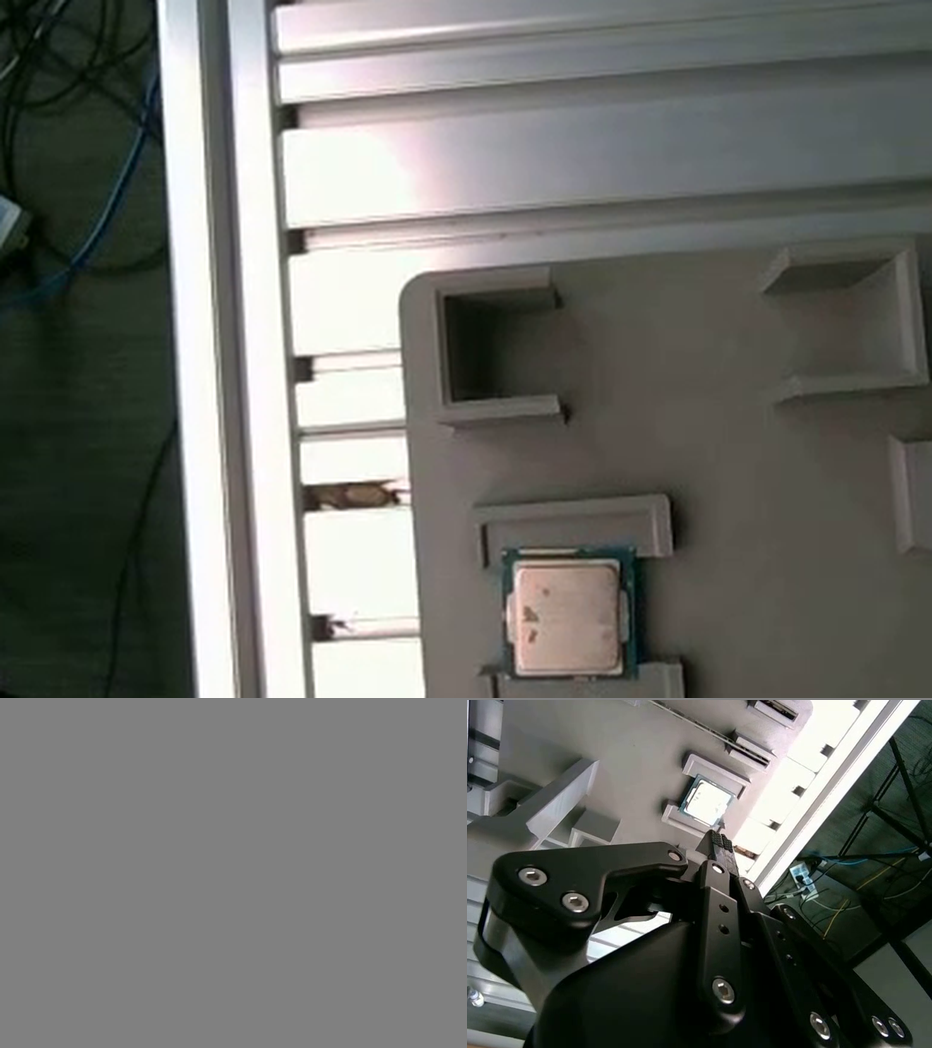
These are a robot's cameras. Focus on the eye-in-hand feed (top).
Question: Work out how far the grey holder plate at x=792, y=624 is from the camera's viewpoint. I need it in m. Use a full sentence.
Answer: Relative to the camera, the grey holder plate at x=792, y=624 sits at a depth of 0.264 m.

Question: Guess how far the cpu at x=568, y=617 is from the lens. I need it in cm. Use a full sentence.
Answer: The cpu at x=568, y=617 lies at roughly 26.0 cm from the camera.

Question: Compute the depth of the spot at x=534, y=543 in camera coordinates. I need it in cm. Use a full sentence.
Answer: The camera sees the spot at x=534, y=543 at a depth of 26.8 cm.

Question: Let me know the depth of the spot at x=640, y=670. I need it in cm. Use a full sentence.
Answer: Seen from the camera, the spot at x=640, y=670 lies at a depth of 26.0 cm.

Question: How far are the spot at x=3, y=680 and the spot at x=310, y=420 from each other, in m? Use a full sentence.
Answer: The segment joining the spot at x=3, y=680 and the spot at x=310, y=420 has a length of 1.105 m.

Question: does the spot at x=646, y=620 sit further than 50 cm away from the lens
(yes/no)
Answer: No

